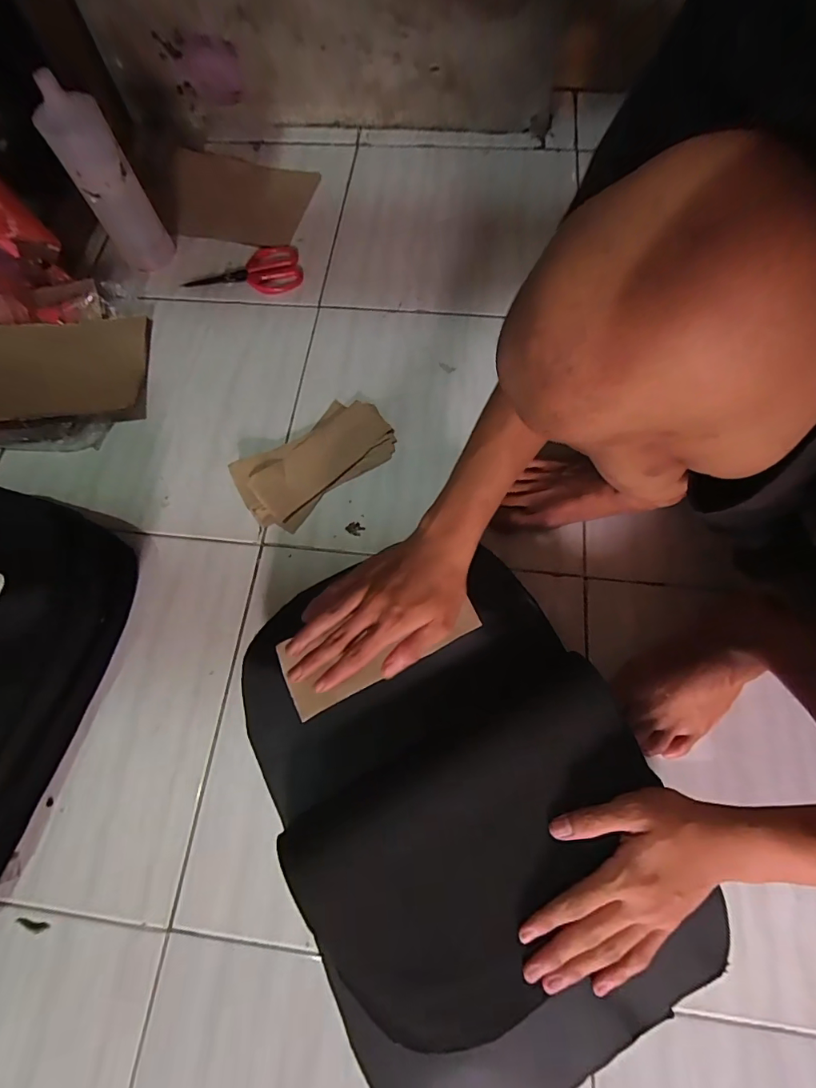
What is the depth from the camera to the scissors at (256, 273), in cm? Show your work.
Edges: (182, 286), (303, 279)
Actual size across the line of sight ≈ 19.5 cm
Size in the image = √((303 − 182)² + (286 − 279)²) = 121 px
Focal length ≈ 470 px
Depth = focal length × actual size / size in the image = 470 × 19.5 / 121 = 75.7 cm
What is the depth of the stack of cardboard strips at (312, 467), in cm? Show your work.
Edges: (246, 508), (388, 423)
Actual size across the line of sight ≈ 21.7 cm
Size in the image = √((388 − 246)² + (508 − 423)²) = 165 px
Depth = focal length × actual size / size in the image = 470 × 21.7 / 165 = 61.8 cm
